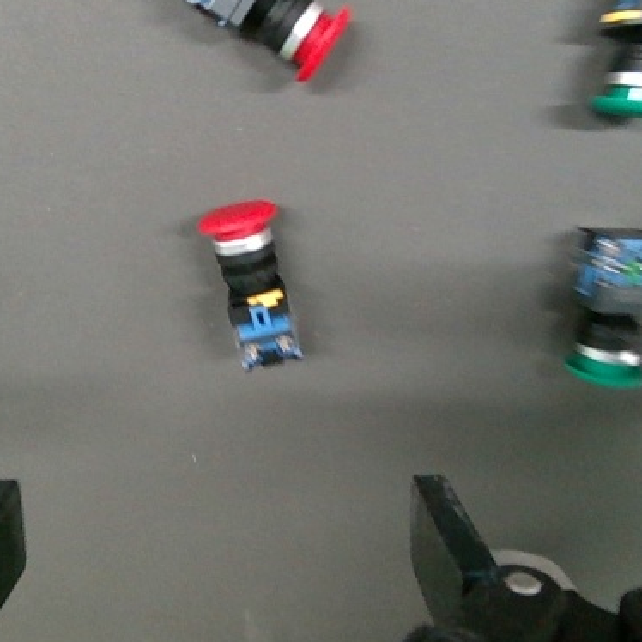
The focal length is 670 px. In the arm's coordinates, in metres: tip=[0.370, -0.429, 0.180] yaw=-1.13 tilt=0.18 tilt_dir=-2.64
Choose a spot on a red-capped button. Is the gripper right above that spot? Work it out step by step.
Red-capped button: at (251, 282)
Spot straight below the gripper: (234, 310)
Offset right in the picture ≈ 0.009 m
Offset up in the picture ≈ 0.014 m
Picture right, in the arm's axes = (cos(yaw), sin(yaw)) = (cos(-1.13), sin(-1.13)) = (0.427, -0.904)
Picture up, in the arm's axes = (-sin(yaw), cos(yaw)) = (0.904, 0.427)
Move = offset right × picture right + offset up × picture up = 0.009 × (0.427, -0.904) + 0.014 × (0.904, 0.427) = (0.016, -0.002) m
New position = tip + move = (0.370, -0.429) + (0.016, -0.002) = (0.386, -0.431) m
Distance to move = √(0.016² + (-0.002)²) = 0.016 m
Lined up (within 0.02 m)? 0.016 < 0.02, so yes
